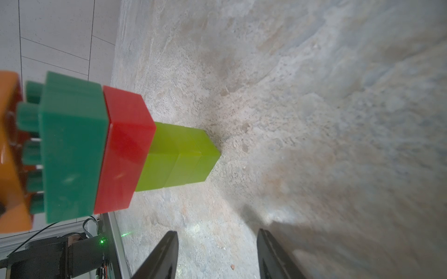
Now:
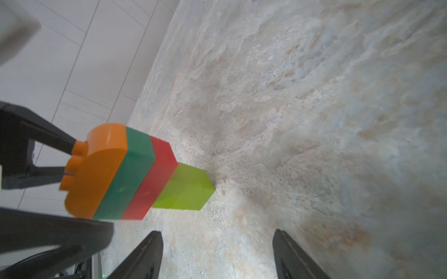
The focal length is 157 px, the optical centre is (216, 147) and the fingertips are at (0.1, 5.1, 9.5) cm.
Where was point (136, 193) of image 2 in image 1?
[100, 178]
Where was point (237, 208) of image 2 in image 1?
[269, 169]
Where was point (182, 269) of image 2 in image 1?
[198, 241]
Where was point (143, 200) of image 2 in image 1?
[118, 186]
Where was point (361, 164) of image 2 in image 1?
out of view
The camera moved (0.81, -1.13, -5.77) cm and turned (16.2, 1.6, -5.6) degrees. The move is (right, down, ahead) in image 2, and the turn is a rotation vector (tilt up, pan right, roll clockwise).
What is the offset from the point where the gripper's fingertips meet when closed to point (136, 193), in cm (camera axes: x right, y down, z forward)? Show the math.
Same point in image 1: (100, 178)
Lens distortion: small
With the camera's turn undone = (100, 178) rotated by (-16.2, -1.6, 5.6) degrees = (77, 216)
Disparity in x = 77 - 136 = -59 px
Pixels from centre = 77 - 216 = -139 px
Depth = (focal length * move right - pixels from centre * move ahead) / disparity = (157 * 0.81 - (-139) * (-5.77)) / (-59) = (127.17 - 802.03) / (-59) = -674.86 / (-59) = 11.4 cm
Right of the camera: about -5.8 cm
Down from the camera: about 3.1 cm
From the fingertips = (right, down, depth) - fingertips = (-5.8, 3.1, 11.4) - (0.1, 5.1, 9.5) = (-5.9, -2.0, 1.9) cm
Between the fingers? no
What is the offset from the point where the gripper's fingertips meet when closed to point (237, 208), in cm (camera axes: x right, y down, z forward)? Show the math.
Same point in image 1: (269, 169)
Lens distortion: small
With the camera's turn undone = (269, 169) rotated by (-16.2, -1.6, 5.6) degrees = (264, 222)
Disparity in x = 264 - 237 = 27 px
Pixels from centre = 264 - 216 = 48 px
Depth = (focal length * move right - pixels from centre * move ahead) / disparity = (157 * 0.81 - 48 * (-5.77)) / 27 = (127.17 - (-276.96)) / 27 = 404.13 / 27 = 15.0 cm
Right of the camera: about 2.0 cm
Down from the camera: about 5.4 cm
From the fingertips = (right, down, depth) - fingertips = (2.0, 5.4, 15.0) - (0.1, 5.1, 9.5) = (1.9, 0.3, 5.5) cm
Between the fingers? no
